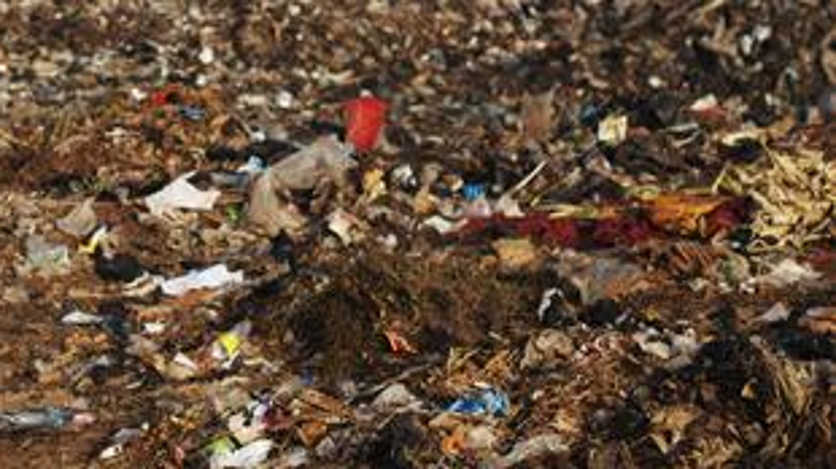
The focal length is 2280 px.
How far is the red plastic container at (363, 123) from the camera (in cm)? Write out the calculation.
Edges: (365, 95), (365, 152)
Real size ≈ 29.3 cm
Apparent size = 152 - 95 = 57 px
Depth = focal length × real size / apparent size = 2280 × 29.3 / 57 = 1172.0 cm
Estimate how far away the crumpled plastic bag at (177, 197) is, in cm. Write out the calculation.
Edges: (144, 203), (220, 192)
Real size ≈ 35.4 cm
Apparent size = √((220 - 144)² + (203 - 192)²) = 77 px
Depth = focal length × real size / apparent size = 2280 × 35.4 / 77 = 1048.2 cm
